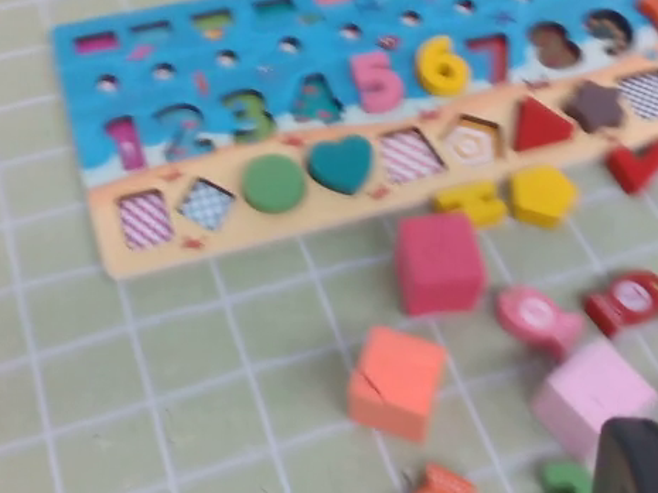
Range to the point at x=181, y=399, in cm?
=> 41.4
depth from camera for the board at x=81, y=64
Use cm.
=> 52.4
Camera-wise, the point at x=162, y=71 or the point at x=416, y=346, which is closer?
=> point at x=416, y=346
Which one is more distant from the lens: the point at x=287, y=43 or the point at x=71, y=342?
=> point at x=287, y=43
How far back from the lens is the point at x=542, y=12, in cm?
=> 56.0
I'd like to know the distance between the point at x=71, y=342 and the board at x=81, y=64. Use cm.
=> 18.5
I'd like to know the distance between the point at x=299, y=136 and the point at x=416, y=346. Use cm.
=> 16.7
